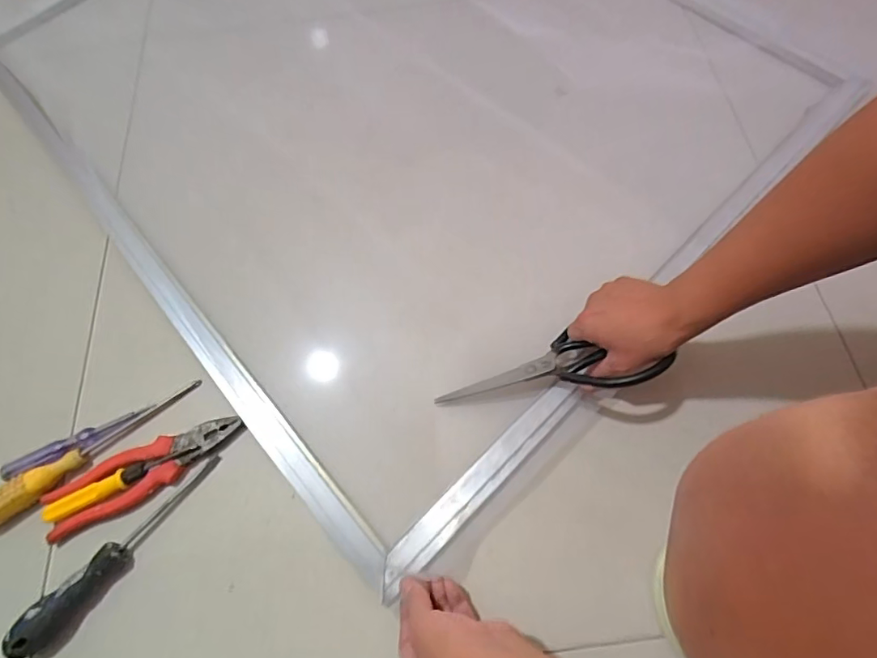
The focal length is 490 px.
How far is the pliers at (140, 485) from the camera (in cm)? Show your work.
Edge pixels: (43, 521), (242, 422)
Real size across the line of sight ≈ 21.7 cm
Size in the image = √((242 - 43)² + (521 - 422)²) = 222 px
Depth = focal length · real size / size in the image = 490 · 21.7 / 222 = 47.9 cm
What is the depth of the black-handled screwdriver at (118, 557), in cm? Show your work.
Edge pixels: (9, 657), (215, 456)
Real size across the line of sight ≈ 26.4 cm
Size in the image = √((215 - 9)² + (657 - 456)²) = 288 px
Depth = focal length · real size / size in the image = 490 · 26.4 / 288 = 44.9 cm
